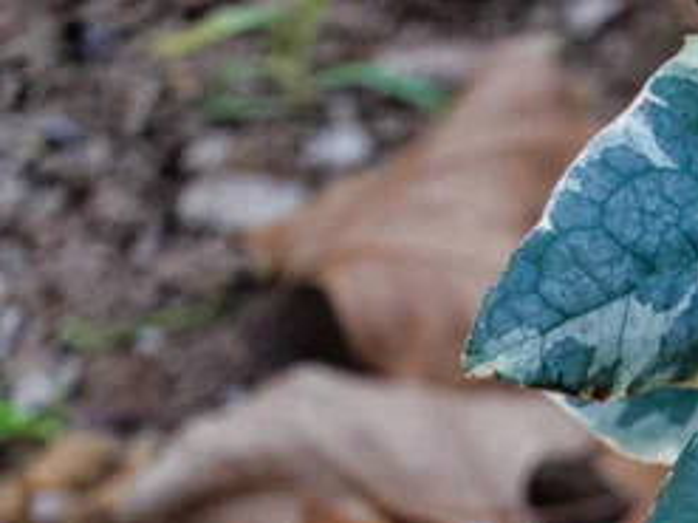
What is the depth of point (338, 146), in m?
1.392
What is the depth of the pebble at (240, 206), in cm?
135.0
